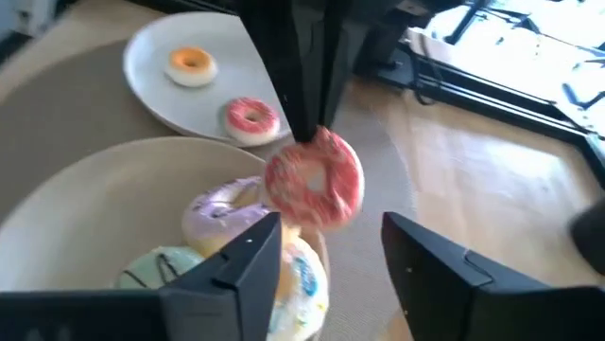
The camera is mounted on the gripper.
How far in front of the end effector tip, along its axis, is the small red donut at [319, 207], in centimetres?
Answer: It's 2.7 centimetres.
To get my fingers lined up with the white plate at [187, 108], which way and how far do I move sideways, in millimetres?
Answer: Roughly 128 millimetres left.
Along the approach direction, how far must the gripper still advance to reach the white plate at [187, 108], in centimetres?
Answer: Approximately 20.4 centimetres.
